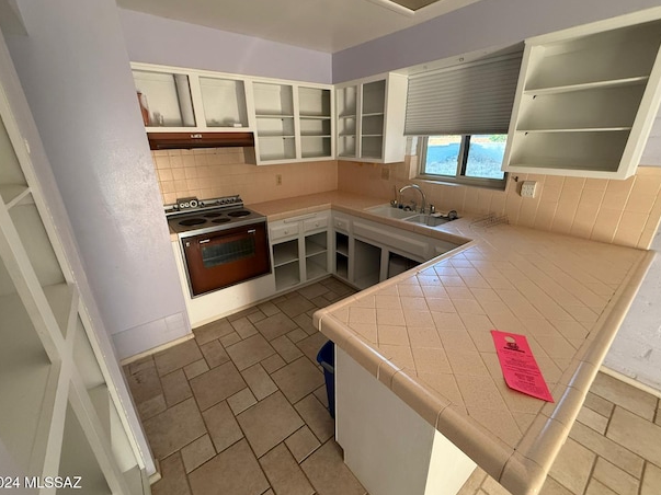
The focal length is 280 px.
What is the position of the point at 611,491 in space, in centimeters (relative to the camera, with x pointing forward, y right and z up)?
(136, 132, -115)

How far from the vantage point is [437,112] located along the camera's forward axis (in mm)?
2408

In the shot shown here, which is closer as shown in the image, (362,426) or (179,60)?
(362,426)

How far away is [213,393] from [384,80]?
2.86m

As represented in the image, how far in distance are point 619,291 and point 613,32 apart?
139 centimetres

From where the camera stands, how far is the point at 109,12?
1.53 metres

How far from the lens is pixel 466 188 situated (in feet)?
7.79

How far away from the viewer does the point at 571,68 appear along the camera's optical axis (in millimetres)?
1674

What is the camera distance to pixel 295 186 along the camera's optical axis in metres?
3.25

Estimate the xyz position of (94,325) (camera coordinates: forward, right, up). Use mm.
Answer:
(1048, -893, -295)

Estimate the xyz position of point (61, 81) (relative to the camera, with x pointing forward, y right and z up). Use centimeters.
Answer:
(148, -146, 91)

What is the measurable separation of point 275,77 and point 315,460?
9.82 ft

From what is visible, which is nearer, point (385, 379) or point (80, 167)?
point (385, 379)

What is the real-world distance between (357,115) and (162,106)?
172cm

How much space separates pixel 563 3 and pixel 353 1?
3.96 ft

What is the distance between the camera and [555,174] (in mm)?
1693

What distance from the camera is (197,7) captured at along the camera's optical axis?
6.15ft

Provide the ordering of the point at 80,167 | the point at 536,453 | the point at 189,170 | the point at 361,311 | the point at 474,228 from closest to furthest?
the point at 536,453, the point at 361,311, the point at 80,167, the point at 474,228, the point at 189,170

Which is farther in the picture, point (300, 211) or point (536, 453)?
point (300, 211)

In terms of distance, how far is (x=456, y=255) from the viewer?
63.4 inches

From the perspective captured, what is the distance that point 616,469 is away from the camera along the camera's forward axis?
4.75 ft

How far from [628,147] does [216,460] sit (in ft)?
8.79

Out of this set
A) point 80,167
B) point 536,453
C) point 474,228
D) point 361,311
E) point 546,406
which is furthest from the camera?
point 474,228
